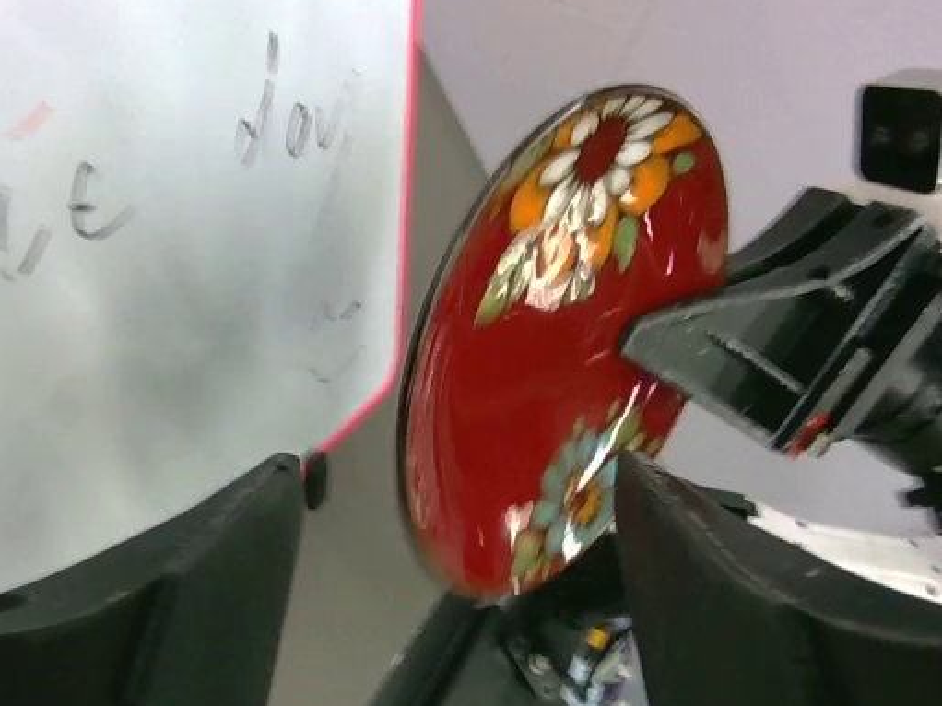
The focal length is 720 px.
Q1. A person stands in front of the camera, facing it. Which of their hands, left or right, is farther from the whiteboard at [131, 142]? Answer in JSON.
A1. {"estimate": "left"}

Q2. To push the whiteboard at [131, 142] off the nearer of the photo's left and right edges, which side of it do I poke, left or right? Answer in JSON.
A2. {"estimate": "right"}

